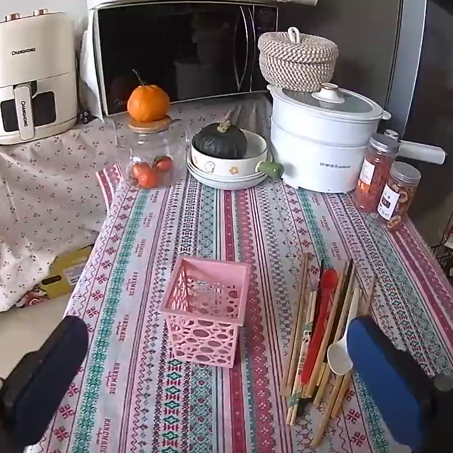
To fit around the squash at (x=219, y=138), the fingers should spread 9.9 centimeters.
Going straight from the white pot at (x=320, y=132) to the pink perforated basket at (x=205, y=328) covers 40.1 centimeters.
